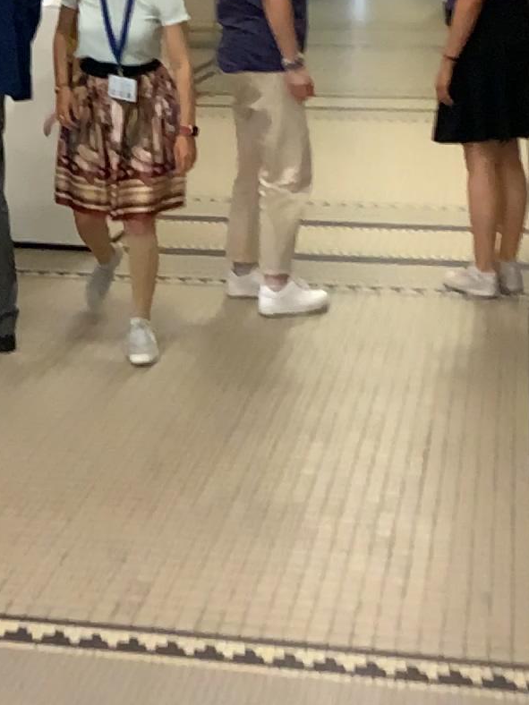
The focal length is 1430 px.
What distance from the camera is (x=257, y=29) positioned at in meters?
4.66

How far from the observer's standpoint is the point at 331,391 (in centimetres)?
424

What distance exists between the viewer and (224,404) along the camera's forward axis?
163 inches

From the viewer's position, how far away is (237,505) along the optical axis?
3.49 metres

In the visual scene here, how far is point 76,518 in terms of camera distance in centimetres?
342

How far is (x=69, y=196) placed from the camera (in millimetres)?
4626

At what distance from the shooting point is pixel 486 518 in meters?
3.42

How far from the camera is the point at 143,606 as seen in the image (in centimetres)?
302
